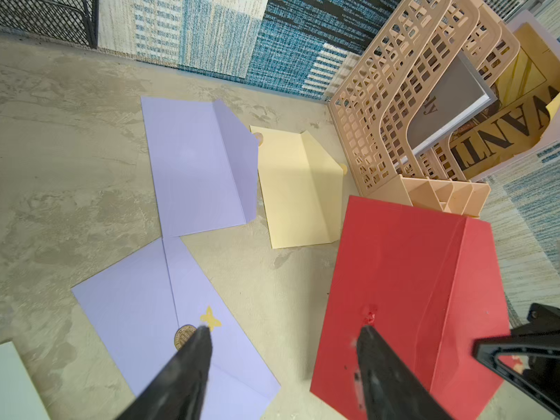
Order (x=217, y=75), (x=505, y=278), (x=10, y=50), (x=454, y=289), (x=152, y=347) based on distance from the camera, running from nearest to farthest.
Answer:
(x=454, y=289), (x=152, y=347), (x=10, y=50), (x=217, y=75), (x=505, y=278)

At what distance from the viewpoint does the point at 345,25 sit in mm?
434

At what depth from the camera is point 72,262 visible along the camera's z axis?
0.249m

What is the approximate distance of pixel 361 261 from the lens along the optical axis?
247 millimetres

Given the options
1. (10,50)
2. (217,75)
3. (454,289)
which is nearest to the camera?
(454,289)

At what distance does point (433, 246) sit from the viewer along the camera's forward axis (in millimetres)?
205

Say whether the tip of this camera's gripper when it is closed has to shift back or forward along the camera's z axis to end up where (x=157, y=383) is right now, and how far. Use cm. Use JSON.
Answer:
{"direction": "back", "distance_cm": 3.1}

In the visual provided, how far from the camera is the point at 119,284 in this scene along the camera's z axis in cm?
25.7

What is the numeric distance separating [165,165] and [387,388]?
339 millimetres

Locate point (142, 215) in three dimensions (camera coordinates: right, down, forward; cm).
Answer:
(-16.7, 0.6, 29.4)

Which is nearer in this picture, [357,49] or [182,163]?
[182,163]

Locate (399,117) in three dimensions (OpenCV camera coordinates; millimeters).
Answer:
(255, -187, 489)

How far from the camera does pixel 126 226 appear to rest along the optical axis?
282mm

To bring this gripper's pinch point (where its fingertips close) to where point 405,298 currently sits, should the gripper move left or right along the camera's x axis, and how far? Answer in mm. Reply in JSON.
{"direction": "right", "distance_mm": 113}

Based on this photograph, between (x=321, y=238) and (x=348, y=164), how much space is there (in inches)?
7.60

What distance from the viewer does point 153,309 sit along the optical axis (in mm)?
259

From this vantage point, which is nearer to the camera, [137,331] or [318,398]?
[137,331]

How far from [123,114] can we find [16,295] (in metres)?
0.231

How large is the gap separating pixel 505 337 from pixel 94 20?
1.885ft

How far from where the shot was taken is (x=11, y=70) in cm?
30.1

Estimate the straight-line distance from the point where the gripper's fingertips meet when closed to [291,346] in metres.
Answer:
0.235

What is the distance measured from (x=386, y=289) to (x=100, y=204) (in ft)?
1.068

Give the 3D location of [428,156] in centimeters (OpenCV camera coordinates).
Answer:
(33.3, -11.2, 51.1)

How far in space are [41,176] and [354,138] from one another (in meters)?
0.487

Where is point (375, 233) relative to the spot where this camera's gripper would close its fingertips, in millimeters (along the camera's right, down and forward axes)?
(95, -26, 144)

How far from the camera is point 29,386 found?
0.205 metres

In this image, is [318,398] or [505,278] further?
[505,278]
